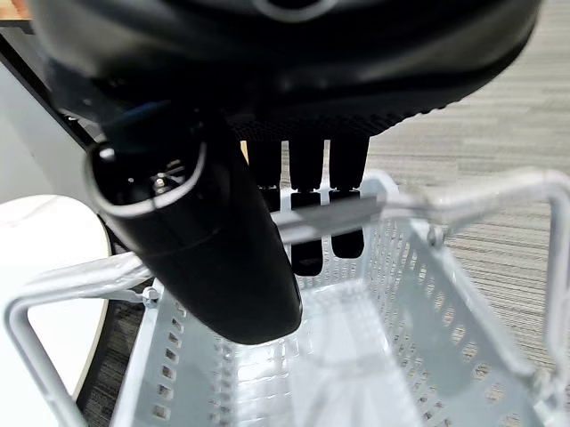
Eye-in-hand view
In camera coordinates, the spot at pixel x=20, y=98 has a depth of 82.5 cm.
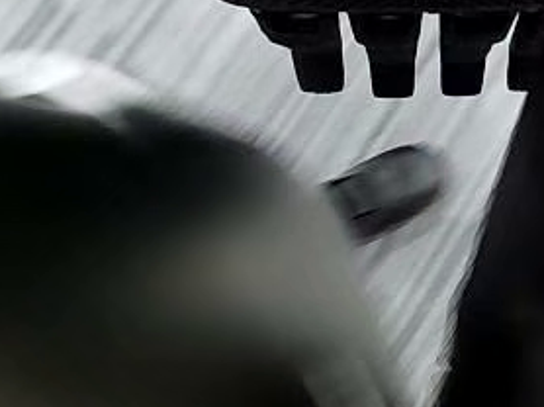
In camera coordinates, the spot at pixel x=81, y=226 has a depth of 11.5 cm.
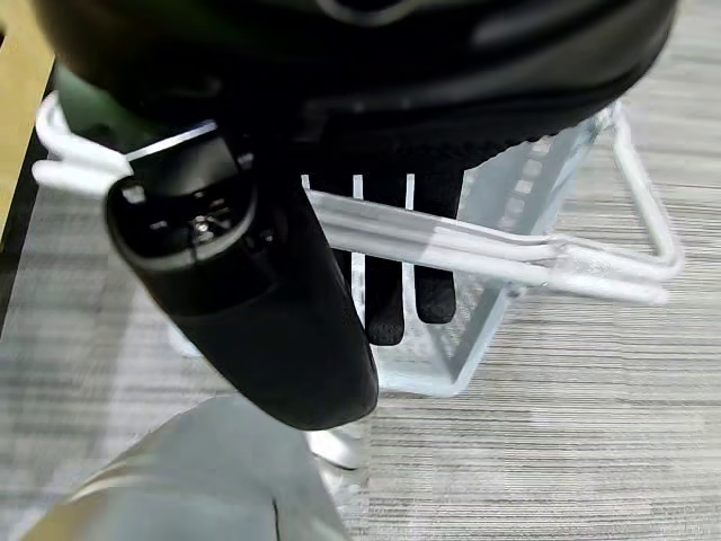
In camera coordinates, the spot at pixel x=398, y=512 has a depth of 55.5 cm.
